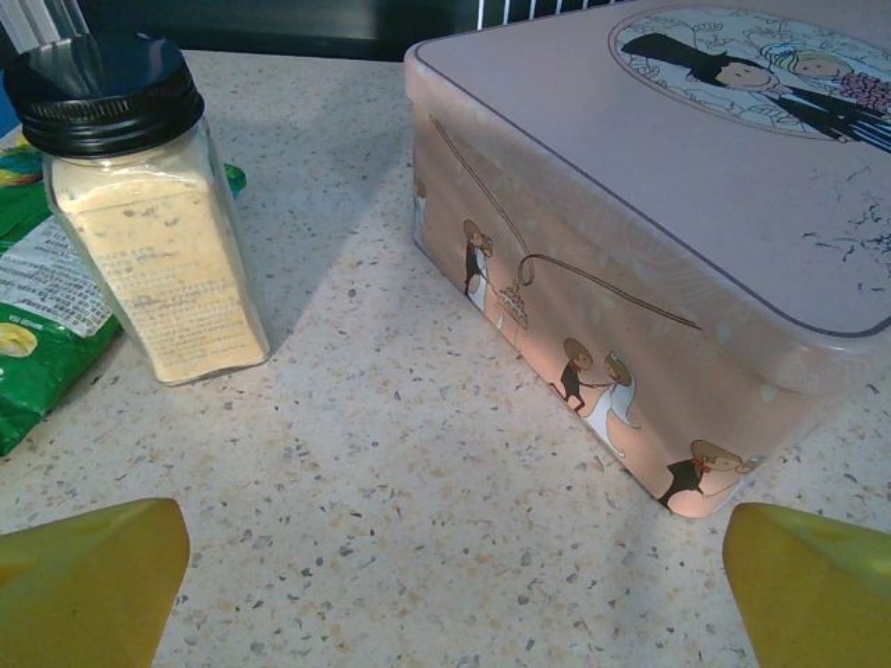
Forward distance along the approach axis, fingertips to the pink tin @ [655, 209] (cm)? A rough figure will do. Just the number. 7
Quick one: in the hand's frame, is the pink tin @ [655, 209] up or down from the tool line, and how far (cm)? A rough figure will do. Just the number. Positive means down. -4
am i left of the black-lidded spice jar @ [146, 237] no
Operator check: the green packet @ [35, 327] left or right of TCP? left
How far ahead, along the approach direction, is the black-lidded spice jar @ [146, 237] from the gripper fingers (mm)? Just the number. 77
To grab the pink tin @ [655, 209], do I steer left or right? right
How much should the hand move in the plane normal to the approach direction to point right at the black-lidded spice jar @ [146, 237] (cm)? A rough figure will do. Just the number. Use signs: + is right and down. -9, -3
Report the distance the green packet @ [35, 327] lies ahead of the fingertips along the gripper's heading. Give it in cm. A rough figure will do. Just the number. 10
